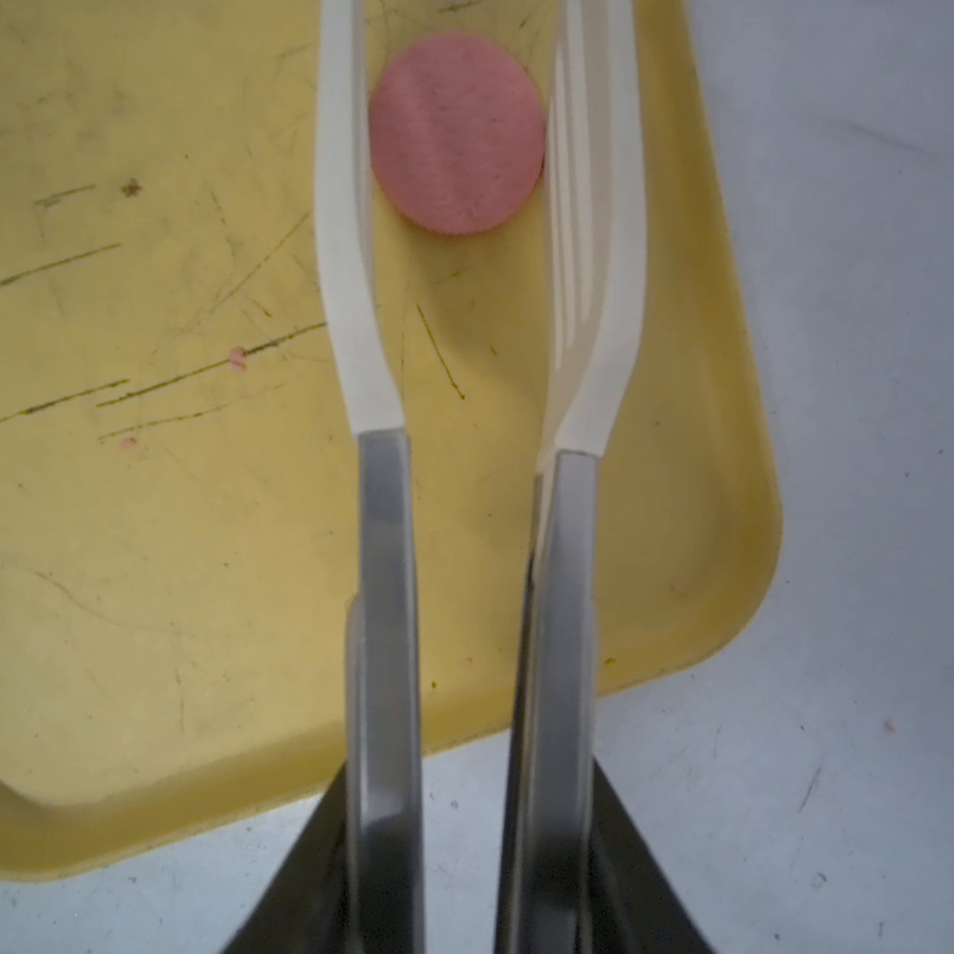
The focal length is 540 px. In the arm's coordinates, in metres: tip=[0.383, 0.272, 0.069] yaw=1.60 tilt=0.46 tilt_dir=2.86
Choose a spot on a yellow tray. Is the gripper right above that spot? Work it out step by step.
Yellow tray: pixel (63, 505)
Going straight down, the gripper lands at: (446, 681)
Error right in the picture ≈ -0.091 m
Error up in the picture ≈ 0.043 m
Picture right, in the arm's axes = (cos(yaw), sin(yaw)) = (cos(1.60), sin(1.60)) = (-0.029, 1.000)
Picture up, in the arm's axes = (-sin(yaw), cos(yaw)) = (-1.000, -0.029)
Move = error right × picture right + error up × picture up = -0.091 × (-0.029, 1.000) + 0.043 × (-1.000, -0.029) = (-0.040, -0.092) m
Target = tip + move = (0.383, 0.272) + (-0.040, -0.092) = (0.343, 0.180) m
Length of the move = √((-0.040)² + (-0.092)²) = 0.100 m
Lined up (within 0.02 m)? 0.100 ≥ 0.02, so no
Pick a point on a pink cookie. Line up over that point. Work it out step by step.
Pink cookie: pixel (455, 110)
Going straight down, the gripper lands at: (446, 681)
Error right in the picture ≈ 0.000 m
Error up in the picture ≈ 0.131 m
Picture right, in the arm's axes = (cos(yaw), sin(yaw)) = (cos(1.60), sin(1.60)) = (-0.029, 1.000)
Picture up, in the arm's axes = (-sin(yaw), cos(yaw)) = (-1.000, -0.029)
Move = error right × picture right + error up × picture up = 0.000 × (-0.029, 1.000) + 0.131 × (-1.000, -0.029) = (-0.131, -0.004) m
Target = tip + move = (0.383, 0.272) + (-0.131, -0.004) = (0.252, 0.268) m
Length of the move = √((-0.131)² + (-0.004)²) = 0.131 m
Lined up already (within 0.02 m)? 0.131 ≥ 0.02, so no
